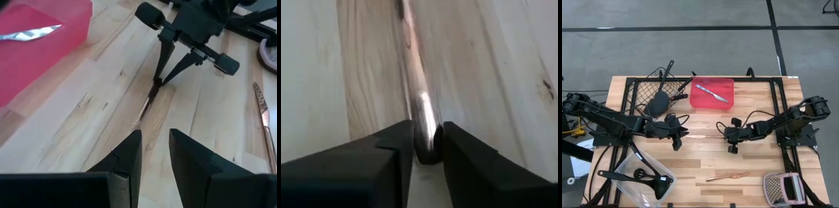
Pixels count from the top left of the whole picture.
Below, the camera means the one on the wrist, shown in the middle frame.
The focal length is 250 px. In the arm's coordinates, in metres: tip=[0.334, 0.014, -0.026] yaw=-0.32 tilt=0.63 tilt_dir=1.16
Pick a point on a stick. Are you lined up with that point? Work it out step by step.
Stick: at (411, 66)
Where the gripper would land if lowered straight down: (427, 132)
Offset right in the picture ≈ -0.008 m
Offset up in the picture ≈ 0.026 m
Picture right, in the arm's axes = (cos(yaw), sin(yaw)) = (cos(-0.32), sin(-0.32)) = (0.949, -0.315)
Picture up, in the arm's axes = (-sin(yaw), cos(yaw)) = (0.315, 0.949)
Move = offset right · picture right + offset up · picture up = -0.008 · (0.949, -0.315) + 0.026 · (0.315, 0.949) = (0.001, 0.027) m
Goal = tip + move = (0.334, 0.014) + (0.001, 0.027) = (0.335, 0.041) m
Length of the move = √(0.001² + 0.027²) = 0.027 m
Lined up (within 0.02 m)? 0.027 ≥ 0.02, so no
